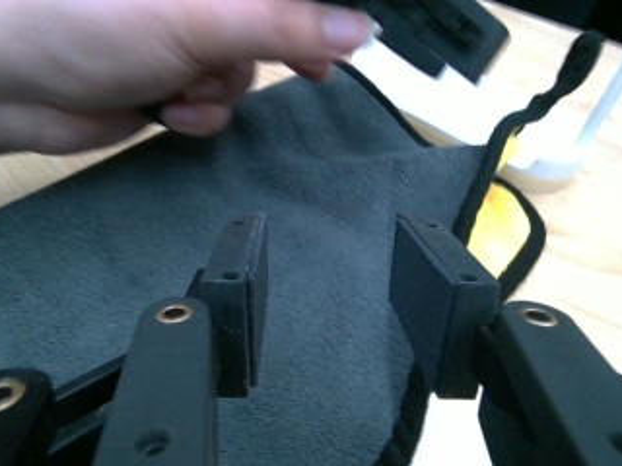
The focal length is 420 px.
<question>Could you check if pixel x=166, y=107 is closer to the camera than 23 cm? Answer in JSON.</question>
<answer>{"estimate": true}</answer>
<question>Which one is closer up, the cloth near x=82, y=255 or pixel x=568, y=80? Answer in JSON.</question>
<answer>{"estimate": "cloth near x=82, y=255"}</answer>
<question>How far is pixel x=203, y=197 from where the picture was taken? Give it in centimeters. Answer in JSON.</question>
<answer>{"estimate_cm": 21}</answer>
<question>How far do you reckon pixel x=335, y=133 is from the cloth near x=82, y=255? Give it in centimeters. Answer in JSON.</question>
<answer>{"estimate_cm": 15}</answer>
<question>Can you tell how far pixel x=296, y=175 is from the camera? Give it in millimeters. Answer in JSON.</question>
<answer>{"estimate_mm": 224}</answer>
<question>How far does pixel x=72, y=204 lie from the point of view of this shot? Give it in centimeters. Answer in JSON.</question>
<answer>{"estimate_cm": 19}</answer>
